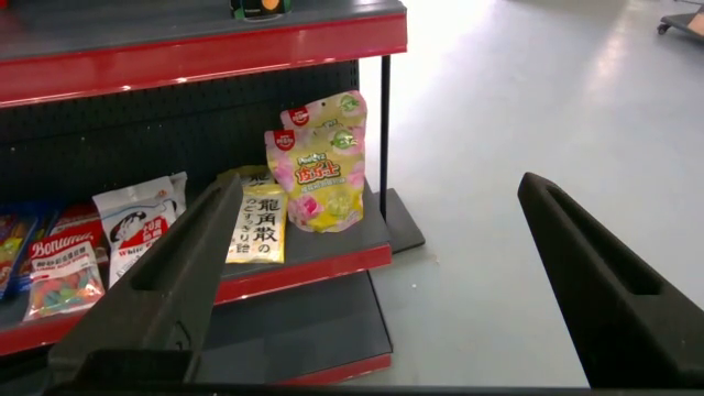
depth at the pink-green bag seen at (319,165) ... 62 cm
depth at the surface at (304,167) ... 63 cm
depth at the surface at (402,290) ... 116 cm
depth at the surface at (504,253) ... 127 cm
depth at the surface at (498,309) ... 113 cm
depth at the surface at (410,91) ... 193 cm
